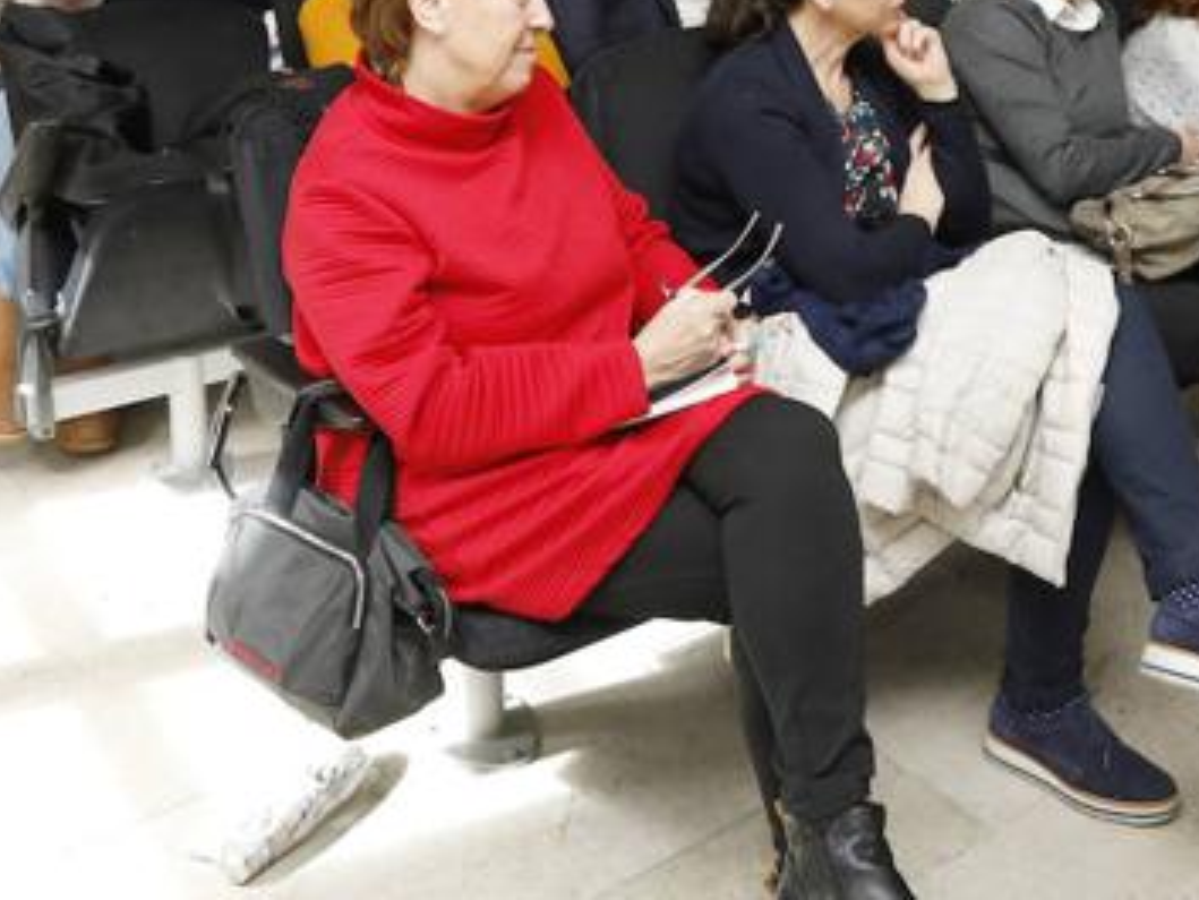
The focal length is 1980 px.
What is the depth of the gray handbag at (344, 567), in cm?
200.4
